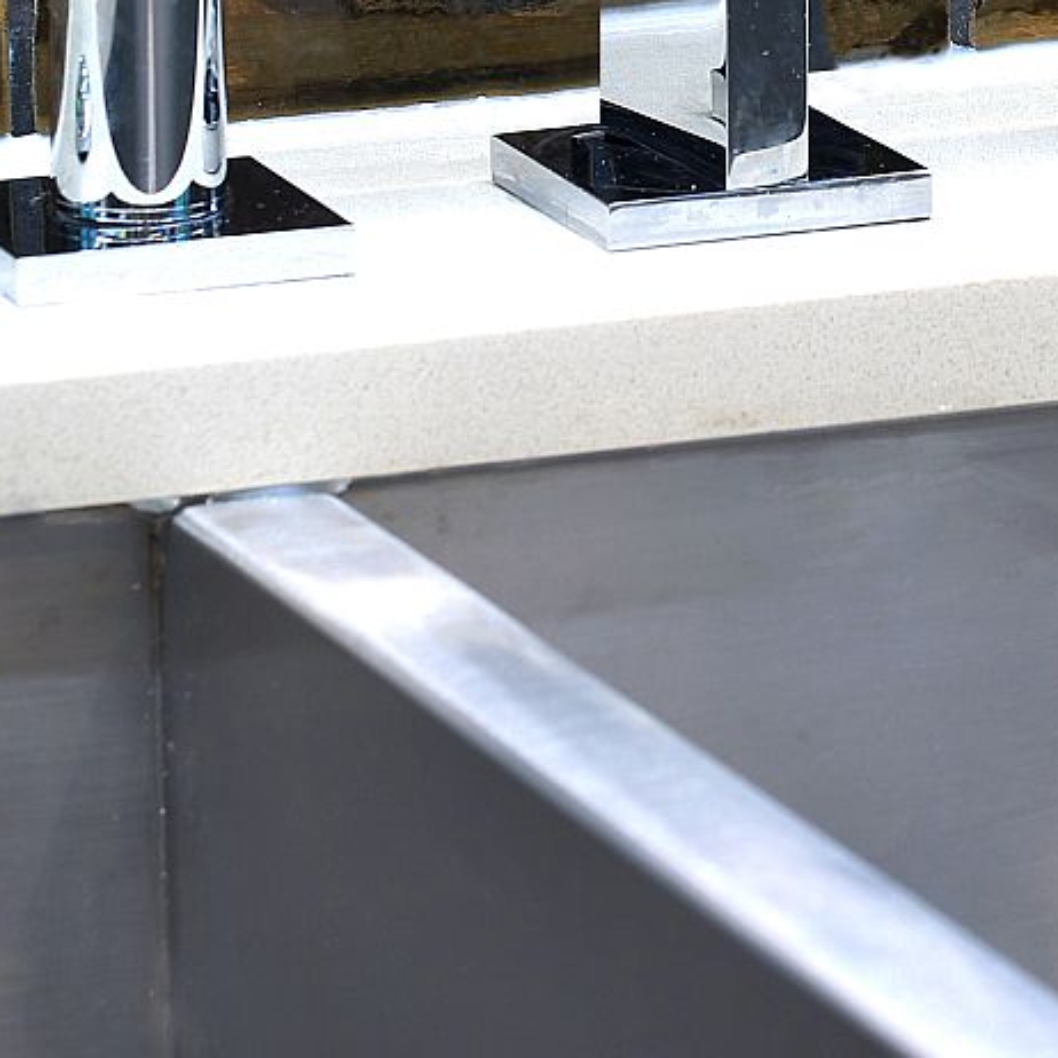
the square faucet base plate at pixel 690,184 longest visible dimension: 0.08 m.
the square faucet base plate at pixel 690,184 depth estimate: 1.41 m.
